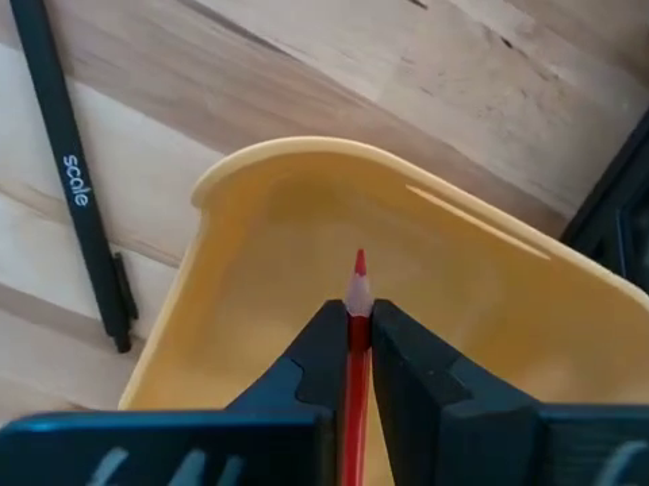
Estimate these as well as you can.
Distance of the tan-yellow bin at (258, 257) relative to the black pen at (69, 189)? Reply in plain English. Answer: The distance is about 7.4 centimeters.
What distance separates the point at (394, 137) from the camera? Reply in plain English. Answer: I'd say 17.3 centimeters.
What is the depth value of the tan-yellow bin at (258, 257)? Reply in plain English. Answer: 17.8 centimeters.
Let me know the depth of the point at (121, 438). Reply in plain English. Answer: It's 3.5 centimeters away.
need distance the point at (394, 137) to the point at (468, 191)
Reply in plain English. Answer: It's about 4.0 centimeters.
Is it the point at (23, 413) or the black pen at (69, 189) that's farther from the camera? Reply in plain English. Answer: The point at (23, 413), by depth.
